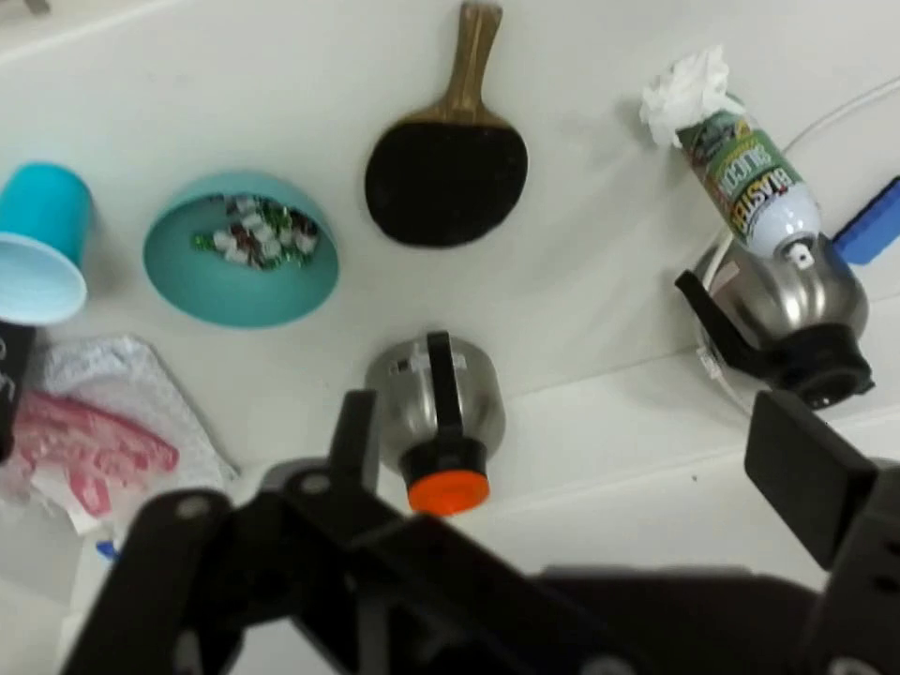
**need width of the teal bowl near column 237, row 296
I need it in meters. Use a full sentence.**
The real-world width of the teal bowl near column 237, row 296 is close to 0.16m.

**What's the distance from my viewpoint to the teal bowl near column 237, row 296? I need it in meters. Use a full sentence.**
The teal bowl near column 237, row 296 appears at a camera distance of 0.66m.

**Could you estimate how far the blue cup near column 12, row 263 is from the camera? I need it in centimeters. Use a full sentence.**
The blue cup near column 12, row 263 appears at a camera distance of 50cm.

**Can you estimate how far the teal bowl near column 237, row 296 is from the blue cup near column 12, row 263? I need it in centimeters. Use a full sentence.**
The actual distance between the blue cup near column 12, row 263 and the teal bowl near column 237, row 296 is close to 20cm.

